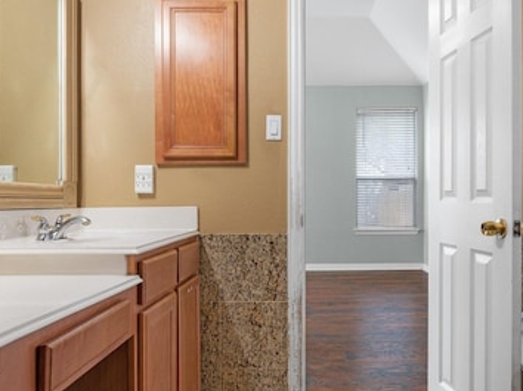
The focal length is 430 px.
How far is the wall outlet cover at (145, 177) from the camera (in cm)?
200.6
